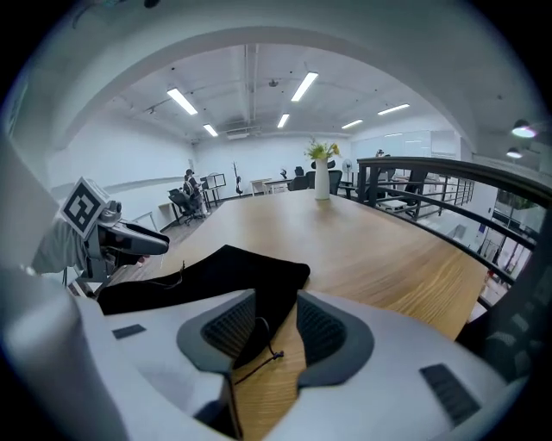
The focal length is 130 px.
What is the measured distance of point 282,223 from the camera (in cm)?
46.8

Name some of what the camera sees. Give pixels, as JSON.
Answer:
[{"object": "drawstring", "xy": [276, 355]}]

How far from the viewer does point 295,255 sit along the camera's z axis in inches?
11.13

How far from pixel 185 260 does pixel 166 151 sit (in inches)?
190.55

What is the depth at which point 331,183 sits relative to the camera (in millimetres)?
1636

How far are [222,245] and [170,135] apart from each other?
17.590 ft

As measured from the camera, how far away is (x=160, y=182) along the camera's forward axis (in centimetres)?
292.4

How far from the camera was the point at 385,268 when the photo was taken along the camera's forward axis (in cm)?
19.7

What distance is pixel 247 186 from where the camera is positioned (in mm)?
5629

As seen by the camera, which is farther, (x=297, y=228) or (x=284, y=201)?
(x=284, y=201)

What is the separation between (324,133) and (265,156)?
2994 millimetres

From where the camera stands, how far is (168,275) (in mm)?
237

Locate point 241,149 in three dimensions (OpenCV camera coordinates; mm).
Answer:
(-1466, -3267, 5043)

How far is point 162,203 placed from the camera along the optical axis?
2.968m

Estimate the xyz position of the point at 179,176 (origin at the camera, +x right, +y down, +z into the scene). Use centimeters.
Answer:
(-339.2, -173.7, 382.6)

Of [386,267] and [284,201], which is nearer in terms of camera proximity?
[386,267]

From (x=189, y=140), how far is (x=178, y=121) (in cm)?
156.1

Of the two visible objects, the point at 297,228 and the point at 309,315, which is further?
the point at 297,228
